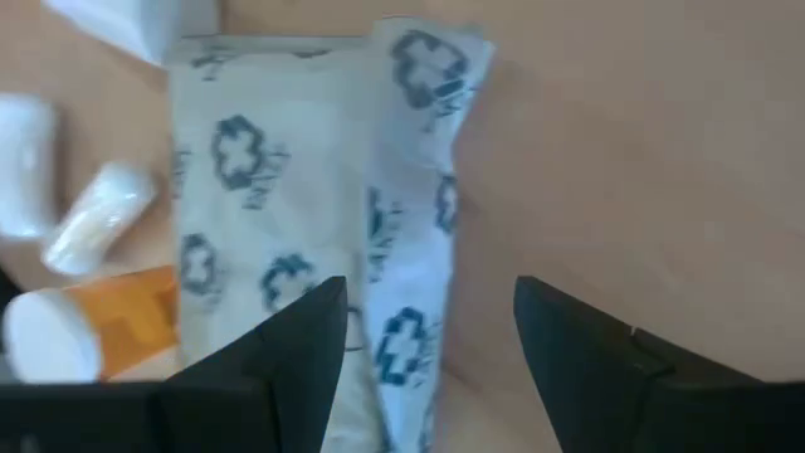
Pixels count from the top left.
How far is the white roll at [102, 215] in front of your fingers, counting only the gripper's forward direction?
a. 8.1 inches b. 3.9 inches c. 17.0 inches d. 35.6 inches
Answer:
b
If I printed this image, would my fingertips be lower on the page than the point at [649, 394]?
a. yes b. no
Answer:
b
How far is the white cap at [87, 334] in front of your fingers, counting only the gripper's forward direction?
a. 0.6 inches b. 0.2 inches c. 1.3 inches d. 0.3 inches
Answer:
c
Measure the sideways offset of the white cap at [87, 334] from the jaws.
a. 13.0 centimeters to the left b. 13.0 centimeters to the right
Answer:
a
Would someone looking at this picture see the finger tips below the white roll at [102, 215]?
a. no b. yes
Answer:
b
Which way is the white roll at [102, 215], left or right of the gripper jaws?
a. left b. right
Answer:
a
